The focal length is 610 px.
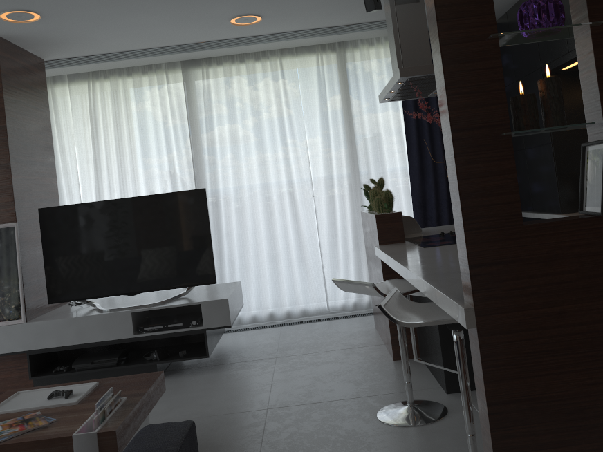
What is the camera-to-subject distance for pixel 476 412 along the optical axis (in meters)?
3.04

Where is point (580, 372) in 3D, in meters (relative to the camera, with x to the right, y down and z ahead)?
(0.81, 0.42, 1.81)

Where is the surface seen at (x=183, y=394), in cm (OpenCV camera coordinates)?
(-74, 105, 393)

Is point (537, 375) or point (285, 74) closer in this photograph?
point (537, 375)

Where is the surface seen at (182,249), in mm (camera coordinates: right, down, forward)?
(-869, 171, 4491)

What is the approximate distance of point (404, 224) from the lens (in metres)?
4.60

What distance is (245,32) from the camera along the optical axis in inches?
195

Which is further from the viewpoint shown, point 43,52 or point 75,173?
point 75,173

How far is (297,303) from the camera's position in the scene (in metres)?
5.83

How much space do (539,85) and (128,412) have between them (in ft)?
6.66

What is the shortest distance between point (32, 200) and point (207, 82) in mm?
1955

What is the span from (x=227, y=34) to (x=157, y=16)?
0.79 m

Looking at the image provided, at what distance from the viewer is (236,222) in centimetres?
584

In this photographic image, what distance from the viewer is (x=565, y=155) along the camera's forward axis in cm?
473

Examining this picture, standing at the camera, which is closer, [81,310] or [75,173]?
[81,310]

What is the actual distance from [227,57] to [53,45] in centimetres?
162

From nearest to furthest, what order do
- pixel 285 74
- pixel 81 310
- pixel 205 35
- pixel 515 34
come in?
pixel 515 34 → pixel 81 310 → pixel 205 35 → pixel 285 74

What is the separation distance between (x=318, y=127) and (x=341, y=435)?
343 cm

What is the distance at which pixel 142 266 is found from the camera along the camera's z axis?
450cm

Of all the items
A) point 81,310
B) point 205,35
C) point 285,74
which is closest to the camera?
point 81,310

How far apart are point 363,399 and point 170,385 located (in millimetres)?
1434

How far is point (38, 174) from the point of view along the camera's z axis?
15.6 feet

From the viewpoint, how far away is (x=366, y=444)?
9.30 feet
